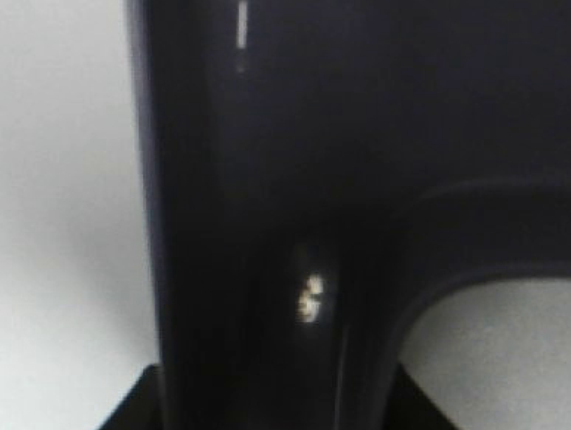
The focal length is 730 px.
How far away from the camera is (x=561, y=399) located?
132mm

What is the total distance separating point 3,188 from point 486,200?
84 mm

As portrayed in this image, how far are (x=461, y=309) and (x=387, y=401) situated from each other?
28mm

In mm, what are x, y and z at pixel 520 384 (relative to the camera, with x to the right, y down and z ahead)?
(42, 30, 132)

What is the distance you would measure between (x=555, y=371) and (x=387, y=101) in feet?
0.201

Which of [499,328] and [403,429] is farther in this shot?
[499,328]

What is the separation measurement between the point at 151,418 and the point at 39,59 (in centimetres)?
6.1

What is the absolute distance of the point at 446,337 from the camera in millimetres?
130

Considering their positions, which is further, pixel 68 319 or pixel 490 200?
pixel 68 319

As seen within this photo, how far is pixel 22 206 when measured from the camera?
5.24 inches

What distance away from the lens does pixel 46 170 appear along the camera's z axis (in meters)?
0.129

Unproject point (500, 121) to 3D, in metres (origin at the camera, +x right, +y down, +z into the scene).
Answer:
(0.030, -0.013, 0.101)

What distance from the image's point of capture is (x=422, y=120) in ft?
0.337

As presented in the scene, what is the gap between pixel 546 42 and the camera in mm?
95

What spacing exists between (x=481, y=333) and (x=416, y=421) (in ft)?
0.121

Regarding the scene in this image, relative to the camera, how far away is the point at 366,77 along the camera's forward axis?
100 millimetres

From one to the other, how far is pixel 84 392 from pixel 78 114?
0.206ft

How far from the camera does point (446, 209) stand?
0.109 meters

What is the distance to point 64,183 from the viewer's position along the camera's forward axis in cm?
12.9

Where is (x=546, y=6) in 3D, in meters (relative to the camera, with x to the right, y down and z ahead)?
(0.033, -0.026, 0.093)
